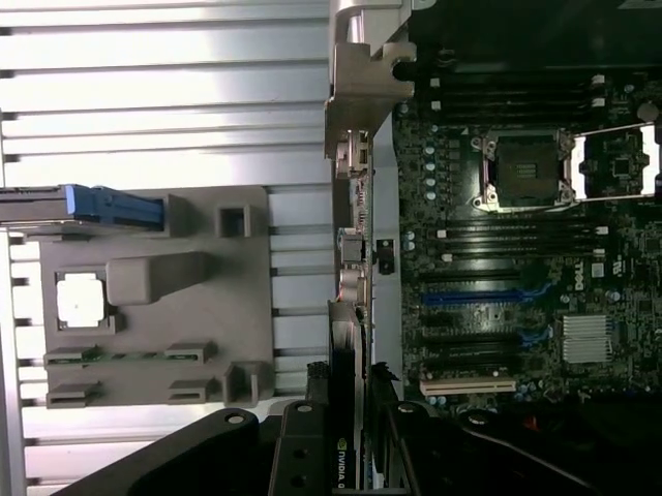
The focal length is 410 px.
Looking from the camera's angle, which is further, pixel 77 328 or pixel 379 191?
pixel 77 328

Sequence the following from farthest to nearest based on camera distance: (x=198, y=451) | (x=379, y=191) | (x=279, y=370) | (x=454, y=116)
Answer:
(x=279, y=370)
(x=454, y=116)
(x=379, y=191)
(x=198, y=451)

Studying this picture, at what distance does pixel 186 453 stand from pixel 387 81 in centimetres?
10.9

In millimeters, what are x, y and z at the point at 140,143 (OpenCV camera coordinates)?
(-184, -106, 392)

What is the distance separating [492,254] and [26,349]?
46.1 cm

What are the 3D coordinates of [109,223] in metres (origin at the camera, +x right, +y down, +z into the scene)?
(-0.148, -0.020, 0.272)

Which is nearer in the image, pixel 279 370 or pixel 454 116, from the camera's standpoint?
pixel 454 116

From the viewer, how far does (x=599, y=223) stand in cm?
37.9

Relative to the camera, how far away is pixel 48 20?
38.8cm

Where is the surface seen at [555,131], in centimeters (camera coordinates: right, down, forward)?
(20.9, -11.2, 37.4)

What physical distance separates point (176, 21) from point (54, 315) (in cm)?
30.6

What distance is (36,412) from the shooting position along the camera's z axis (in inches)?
15.78

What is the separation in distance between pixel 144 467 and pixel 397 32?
0.237m

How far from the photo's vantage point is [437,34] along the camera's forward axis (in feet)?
0.987

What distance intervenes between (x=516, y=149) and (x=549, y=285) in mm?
131

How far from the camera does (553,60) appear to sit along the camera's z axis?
1.168 feet

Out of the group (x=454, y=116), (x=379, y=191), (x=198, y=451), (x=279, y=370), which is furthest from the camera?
(x=279, y=370)

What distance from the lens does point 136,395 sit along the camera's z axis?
392mm

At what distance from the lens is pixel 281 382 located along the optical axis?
0.401 meters

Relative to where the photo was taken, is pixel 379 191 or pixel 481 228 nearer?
pixel 379 191

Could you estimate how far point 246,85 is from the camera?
39.0 centimetres

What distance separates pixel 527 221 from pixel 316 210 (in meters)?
0.198

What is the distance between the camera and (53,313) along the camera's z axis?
1.262 ft
